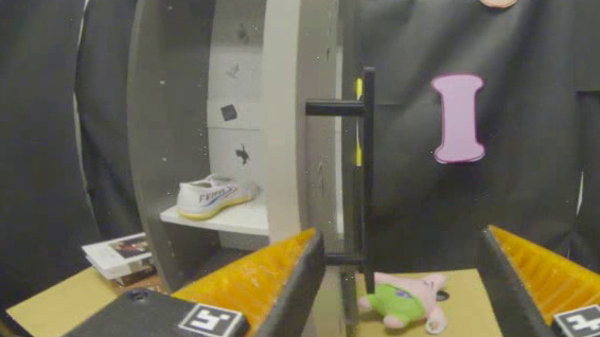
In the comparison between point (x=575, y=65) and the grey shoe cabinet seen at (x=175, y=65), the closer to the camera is the grey shoe cabinet seen at (x=175, y=65).
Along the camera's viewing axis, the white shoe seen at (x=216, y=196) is 65.5 cm out.
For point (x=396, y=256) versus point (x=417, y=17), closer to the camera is point (x=417, y=17).
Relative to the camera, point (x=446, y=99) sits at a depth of 94.1 cm.
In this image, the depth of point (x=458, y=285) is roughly 85.6 cm.
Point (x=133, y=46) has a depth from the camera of 51.2 cm.
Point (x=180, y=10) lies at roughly 61.2 cm from the camera.
